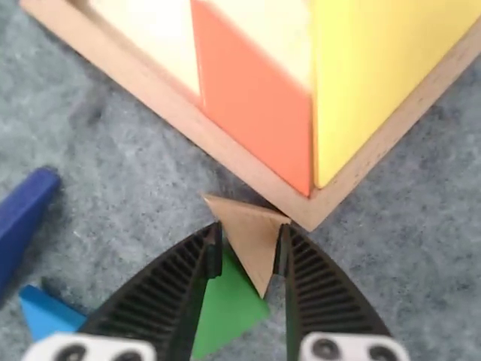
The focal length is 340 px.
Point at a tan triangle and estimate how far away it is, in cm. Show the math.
Position in the image: (251, 244)
Opposite edges: (231, 246), (284, 215)
Size in the image = √((284 - 231)² + (246 - 215)²) = 61 px
Physical size ≈ 2.2 cm
Distance = focal length × physical size / size in the image = 340 × 2.2 / 61 = 12.3 cm
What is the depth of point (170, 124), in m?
0.121
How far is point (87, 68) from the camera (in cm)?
11.4
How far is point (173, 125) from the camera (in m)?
0.114
